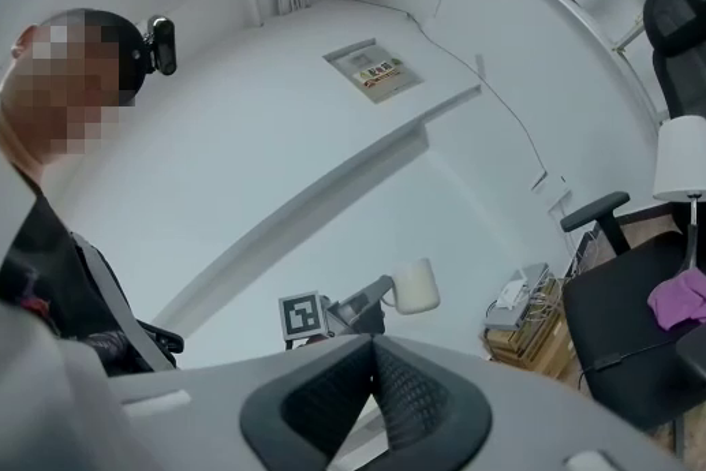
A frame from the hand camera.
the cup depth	13.7 inches.
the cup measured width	2.9 inches.
